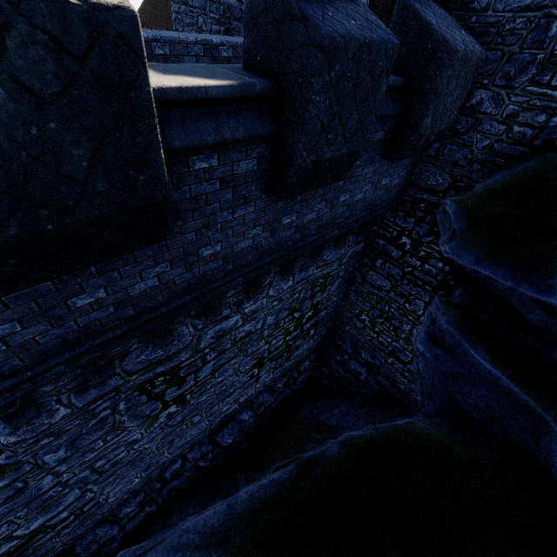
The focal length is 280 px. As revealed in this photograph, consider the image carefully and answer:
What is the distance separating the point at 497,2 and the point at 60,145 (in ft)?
24.0

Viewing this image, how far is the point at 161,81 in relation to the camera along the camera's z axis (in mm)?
2430

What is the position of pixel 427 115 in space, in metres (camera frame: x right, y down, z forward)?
(2.53, -2.77, 4.73)

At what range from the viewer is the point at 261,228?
429 centimetres

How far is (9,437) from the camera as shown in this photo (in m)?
3.99

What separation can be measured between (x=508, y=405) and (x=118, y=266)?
4.89 meters

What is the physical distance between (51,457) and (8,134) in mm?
5693

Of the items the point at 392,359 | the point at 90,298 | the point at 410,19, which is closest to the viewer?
the point at 90,298

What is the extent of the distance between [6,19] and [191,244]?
7.74 feet

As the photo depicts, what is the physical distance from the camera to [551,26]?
15.0ft

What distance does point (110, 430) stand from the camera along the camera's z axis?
220 inches

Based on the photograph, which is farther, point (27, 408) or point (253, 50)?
point (27, 408)

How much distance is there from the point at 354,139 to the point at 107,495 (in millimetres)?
9795

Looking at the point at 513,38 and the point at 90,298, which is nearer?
the point at 90,298

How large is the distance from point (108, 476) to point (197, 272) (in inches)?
244

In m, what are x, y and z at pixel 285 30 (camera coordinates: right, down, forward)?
(0.06, -2.46, 2.76)

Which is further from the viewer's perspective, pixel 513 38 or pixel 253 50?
pixel 513 38

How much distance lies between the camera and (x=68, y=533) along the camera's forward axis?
6891 millimetres

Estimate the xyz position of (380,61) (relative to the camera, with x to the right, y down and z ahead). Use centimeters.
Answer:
(116, -247, 316)

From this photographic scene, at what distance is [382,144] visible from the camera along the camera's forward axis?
5.25m

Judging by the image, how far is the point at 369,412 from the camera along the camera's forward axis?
10625 millimetres

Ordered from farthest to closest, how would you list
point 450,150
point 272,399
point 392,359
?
point 272,399, point 392,359, point 450,150

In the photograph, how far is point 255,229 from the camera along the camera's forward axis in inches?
165
